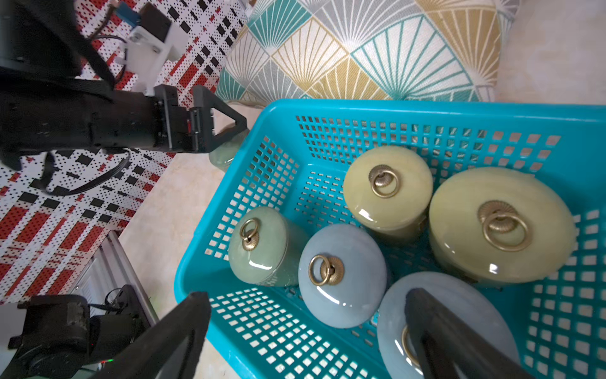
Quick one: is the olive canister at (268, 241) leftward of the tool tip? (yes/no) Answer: yes
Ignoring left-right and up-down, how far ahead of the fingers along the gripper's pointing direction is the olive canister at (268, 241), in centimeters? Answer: 11.4 centimeters
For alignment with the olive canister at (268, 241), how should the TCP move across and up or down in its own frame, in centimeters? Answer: left 3.9 centimeters; down 6.0 centimeters
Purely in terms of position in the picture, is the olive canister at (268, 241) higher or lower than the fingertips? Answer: higher
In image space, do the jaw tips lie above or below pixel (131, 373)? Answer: above
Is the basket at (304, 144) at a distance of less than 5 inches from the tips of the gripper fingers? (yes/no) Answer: no
